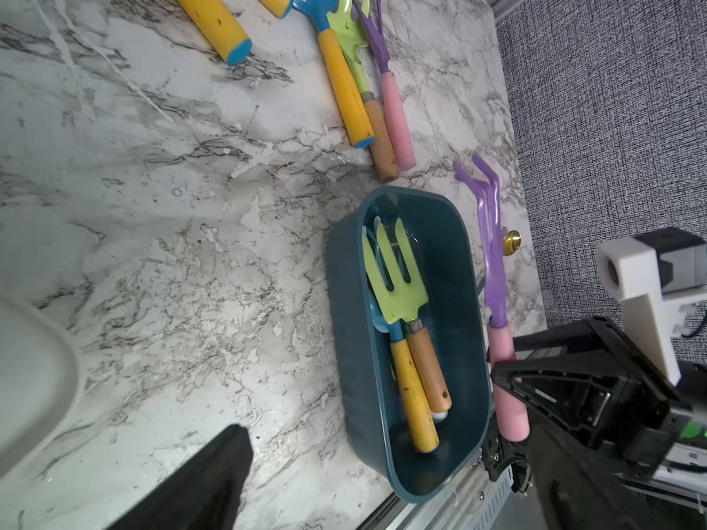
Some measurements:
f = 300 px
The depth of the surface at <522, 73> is 24.9 inches.
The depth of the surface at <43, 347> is 6.4 inches.
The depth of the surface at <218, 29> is 8.7 inches.
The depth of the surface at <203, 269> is 8.4 inches.
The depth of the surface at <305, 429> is 9.5 inches.
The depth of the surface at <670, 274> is 6.0 inches.
